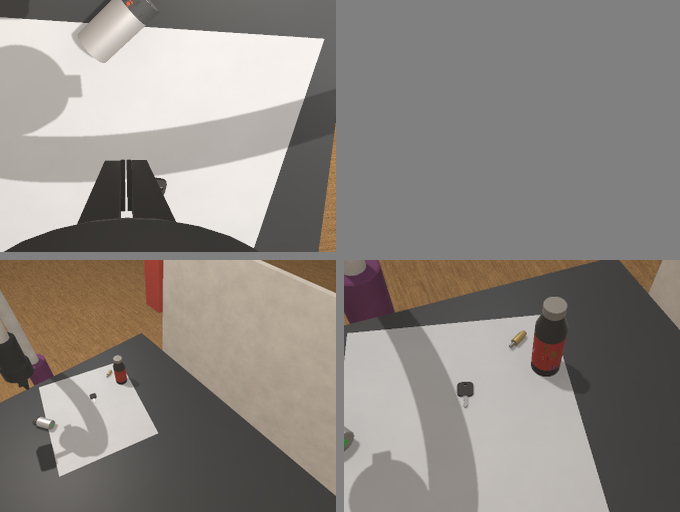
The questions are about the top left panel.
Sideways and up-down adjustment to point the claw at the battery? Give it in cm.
0.5 cm left and 1.5 cm up
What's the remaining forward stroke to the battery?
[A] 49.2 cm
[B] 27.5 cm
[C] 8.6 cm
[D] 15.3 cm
D
